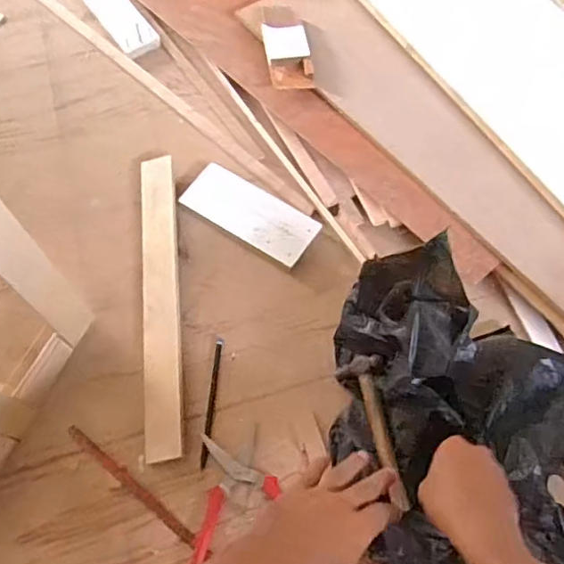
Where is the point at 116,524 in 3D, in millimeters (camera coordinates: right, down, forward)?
(-198, 289, 684)

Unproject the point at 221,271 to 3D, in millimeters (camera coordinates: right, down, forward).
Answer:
(-86, -15, 809)

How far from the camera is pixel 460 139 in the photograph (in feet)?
2.86

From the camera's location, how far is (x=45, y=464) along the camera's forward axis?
0.71 meters

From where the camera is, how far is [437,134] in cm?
89.2

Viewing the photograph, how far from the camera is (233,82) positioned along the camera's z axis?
0.94 metres

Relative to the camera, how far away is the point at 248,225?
823 mm

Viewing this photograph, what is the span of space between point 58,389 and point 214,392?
0.654 feet

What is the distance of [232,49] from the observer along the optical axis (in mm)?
959

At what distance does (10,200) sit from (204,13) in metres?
0.46

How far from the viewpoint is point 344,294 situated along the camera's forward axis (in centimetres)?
78.8

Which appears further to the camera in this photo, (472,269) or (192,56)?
(192,56)

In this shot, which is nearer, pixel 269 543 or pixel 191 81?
pixel 269 543

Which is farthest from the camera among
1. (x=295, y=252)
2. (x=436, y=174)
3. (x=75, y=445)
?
(x=436, y=174)

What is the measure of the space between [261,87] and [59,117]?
342mm

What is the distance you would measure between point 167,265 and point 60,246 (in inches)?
7.01

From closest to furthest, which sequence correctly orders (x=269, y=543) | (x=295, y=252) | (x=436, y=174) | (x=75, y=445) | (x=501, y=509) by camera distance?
(x=269, y=543) → (x=501, y=509) → (x=75, y=445) → (x=295, y=252) → (x=436, y=174)

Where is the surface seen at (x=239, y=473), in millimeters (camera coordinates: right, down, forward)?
(-52, 233, 699)

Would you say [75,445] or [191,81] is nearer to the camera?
[75,445]

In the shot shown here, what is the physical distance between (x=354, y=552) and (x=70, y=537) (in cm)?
38.6

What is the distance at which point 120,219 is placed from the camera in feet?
2.91

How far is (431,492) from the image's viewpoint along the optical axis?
1.777 ft

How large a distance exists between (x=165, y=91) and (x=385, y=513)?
0.76 meters
